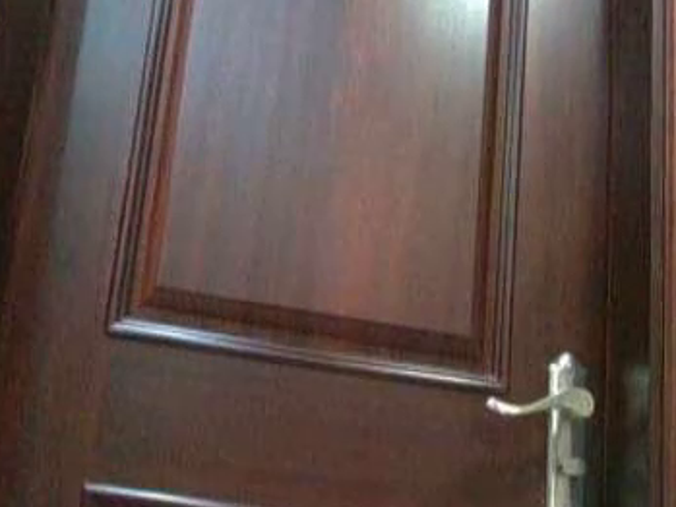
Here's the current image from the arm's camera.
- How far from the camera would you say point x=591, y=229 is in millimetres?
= 741
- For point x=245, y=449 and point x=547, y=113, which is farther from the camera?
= point x=547, y=113
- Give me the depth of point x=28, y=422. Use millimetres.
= 661
